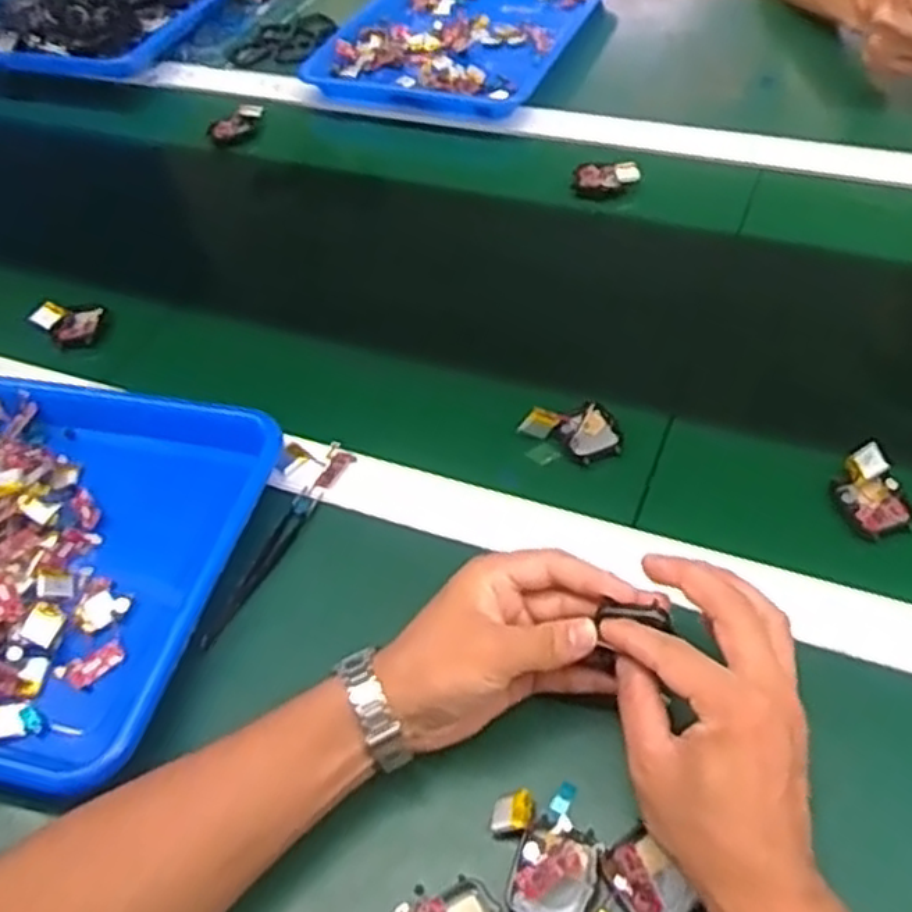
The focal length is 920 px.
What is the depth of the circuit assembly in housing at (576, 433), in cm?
61.0
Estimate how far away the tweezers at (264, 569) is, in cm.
56.5
